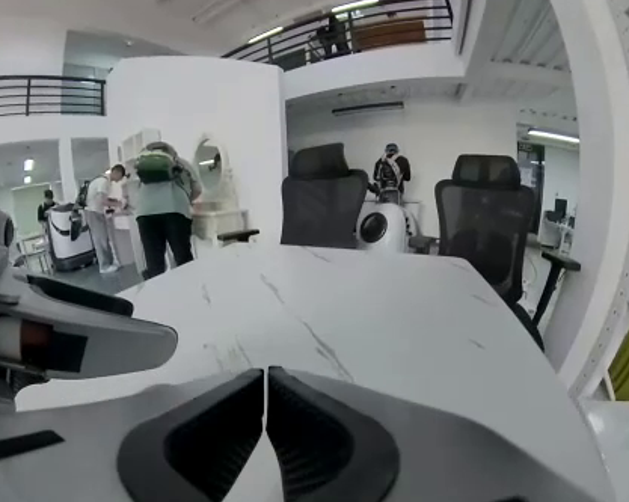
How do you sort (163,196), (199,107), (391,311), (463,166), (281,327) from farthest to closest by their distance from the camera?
(199,107) → (163,196) → (463,166) → (391,311) → (281,327)

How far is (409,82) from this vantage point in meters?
2.524

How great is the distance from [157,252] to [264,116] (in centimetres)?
146.8

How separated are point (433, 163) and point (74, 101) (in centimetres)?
659.3

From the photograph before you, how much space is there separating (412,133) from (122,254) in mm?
4947

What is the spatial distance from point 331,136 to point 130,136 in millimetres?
3270

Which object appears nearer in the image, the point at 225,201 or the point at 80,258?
the point at 225,201

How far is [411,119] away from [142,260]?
4549mm

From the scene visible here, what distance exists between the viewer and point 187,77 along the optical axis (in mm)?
1933

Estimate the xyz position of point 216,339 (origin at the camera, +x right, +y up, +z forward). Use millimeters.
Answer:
(-120, -114, 258)

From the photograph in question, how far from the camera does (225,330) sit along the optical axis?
0.277 m

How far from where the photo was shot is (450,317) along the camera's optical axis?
0.316 meters

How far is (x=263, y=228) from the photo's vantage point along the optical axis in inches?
82.19

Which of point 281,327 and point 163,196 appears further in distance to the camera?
point 163,196

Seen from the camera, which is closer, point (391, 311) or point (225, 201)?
point (391, 311)

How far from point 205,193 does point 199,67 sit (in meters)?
1.408

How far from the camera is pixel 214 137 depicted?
203.6 centimetres

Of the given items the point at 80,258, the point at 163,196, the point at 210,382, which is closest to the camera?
the point at 210,382

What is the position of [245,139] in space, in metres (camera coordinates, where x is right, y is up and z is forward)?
(-0.607, 1.041, 1.927)

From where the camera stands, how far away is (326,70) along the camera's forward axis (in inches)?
107.49

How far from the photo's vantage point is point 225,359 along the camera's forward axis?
0.226 meters

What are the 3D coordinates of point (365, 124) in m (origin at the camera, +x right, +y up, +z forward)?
(0.938, 2.157, 3.722)

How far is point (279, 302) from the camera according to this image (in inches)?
14.22
